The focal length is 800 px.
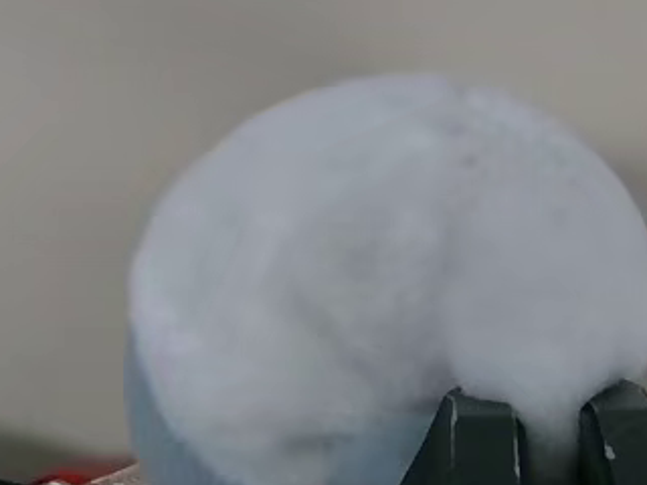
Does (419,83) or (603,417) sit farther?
(419,83)

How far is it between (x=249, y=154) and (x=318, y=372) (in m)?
0.029

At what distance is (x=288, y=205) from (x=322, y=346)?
0.017 metres

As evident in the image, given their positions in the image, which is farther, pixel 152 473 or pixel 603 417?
pixel 152 473

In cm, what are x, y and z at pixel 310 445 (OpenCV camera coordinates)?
(-0.1, 2.3, 9.0)

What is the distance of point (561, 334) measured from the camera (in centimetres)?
8.3

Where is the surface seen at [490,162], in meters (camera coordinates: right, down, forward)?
(0.019, -0.009, 0.092)

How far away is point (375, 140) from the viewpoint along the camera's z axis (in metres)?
0.095

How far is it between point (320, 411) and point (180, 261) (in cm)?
2.6

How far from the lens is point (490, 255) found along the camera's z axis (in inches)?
3.44

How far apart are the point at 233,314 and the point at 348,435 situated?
0.020m

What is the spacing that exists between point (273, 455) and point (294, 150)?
0.119 feet

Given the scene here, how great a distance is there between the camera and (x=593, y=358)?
3.23 inches

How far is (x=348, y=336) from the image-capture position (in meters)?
0.090

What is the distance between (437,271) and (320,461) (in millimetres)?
25

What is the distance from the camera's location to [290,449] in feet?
0.298

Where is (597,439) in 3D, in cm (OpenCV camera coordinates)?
(2.6, 1.9, 7.2)

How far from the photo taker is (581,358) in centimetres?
8.2

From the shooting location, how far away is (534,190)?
9.0 cm

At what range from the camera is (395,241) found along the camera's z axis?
90 millimetres
